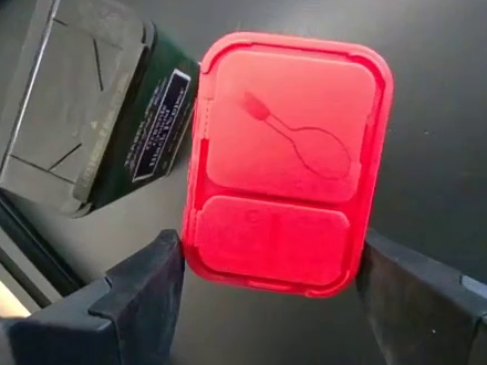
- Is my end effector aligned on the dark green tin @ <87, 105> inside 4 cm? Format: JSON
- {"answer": false}
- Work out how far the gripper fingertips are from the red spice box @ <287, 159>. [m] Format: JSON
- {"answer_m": 0.035}
